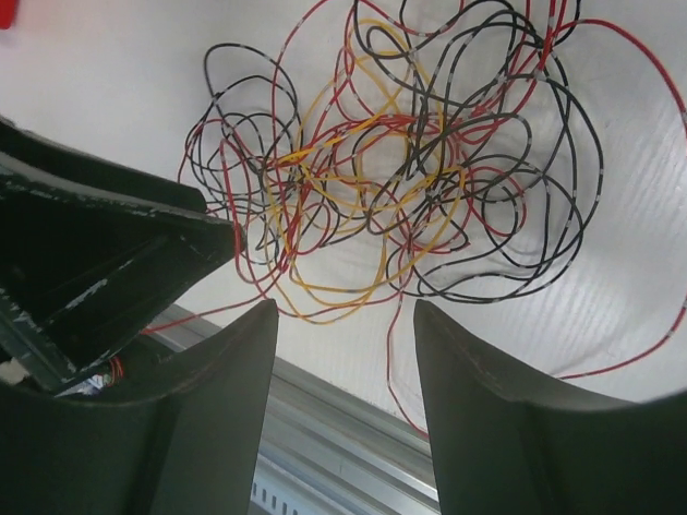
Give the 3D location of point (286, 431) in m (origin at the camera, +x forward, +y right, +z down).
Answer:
(0.342, -0.046, 0.140)

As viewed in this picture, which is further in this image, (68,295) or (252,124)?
(252,124)

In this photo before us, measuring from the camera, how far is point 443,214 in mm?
229

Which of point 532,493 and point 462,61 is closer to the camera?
point 532,493

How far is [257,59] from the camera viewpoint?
0.26m

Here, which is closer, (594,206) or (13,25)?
(594,206)

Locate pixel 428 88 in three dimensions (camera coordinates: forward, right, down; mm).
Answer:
(216, 43, -86)

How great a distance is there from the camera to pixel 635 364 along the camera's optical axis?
206mm

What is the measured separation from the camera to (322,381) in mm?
308

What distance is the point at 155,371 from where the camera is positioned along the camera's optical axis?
85mm

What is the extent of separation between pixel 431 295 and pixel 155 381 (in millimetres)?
189

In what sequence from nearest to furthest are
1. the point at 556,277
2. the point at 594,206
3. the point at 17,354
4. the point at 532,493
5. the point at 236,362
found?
the point at 532,493, the point at 236,362, the point at 17,354, the point at 594,206, the point at 556,277

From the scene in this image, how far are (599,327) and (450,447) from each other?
0.15 meters

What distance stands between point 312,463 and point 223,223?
9.50 inches

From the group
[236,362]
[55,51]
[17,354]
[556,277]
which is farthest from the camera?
[55,51]

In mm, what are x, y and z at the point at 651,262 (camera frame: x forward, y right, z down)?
(190, 141, 2)

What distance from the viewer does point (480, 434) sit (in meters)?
0.07

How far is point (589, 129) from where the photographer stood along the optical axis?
0.615 ft

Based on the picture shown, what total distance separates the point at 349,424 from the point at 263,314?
21.2 centimetres

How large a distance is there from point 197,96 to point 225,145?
0.125 feet

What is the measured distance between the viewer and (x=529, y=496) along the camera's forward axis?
0.200 feet

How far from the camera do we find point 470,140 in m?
0.21

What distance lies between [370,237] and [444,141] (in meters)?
0.07
